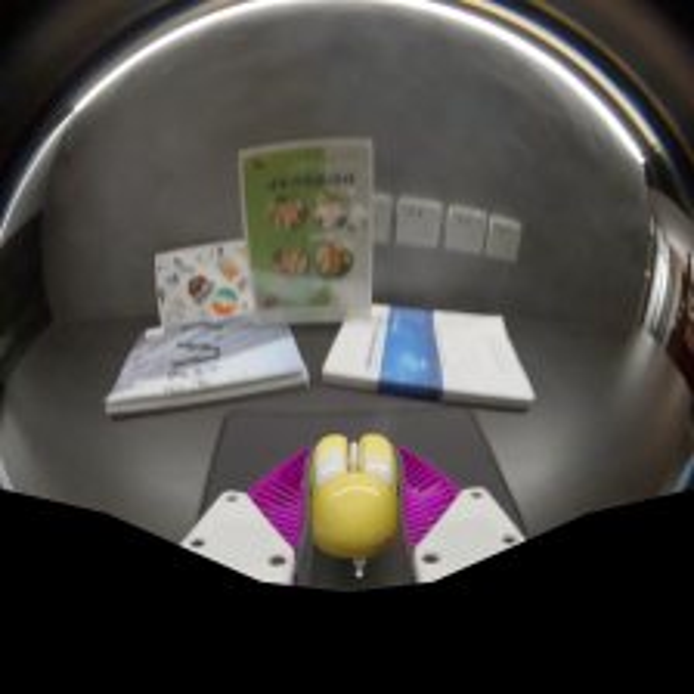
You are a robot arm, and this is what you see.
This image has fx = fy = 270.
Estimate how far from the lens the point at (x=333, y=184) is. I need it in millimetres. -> About 367 mm.
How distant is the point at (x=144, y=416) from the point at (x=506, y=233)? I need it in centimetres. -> About 73.7 cm.
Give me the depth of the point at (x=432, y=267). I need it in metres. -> About 0.527 m.
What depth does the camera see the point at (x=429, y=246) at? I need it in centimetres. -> About 50.2 cm.
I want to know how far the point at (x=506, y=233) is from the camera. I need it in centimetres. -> About 48.3 cm.
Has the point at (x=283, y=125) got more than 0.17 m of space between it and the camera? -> Yes.
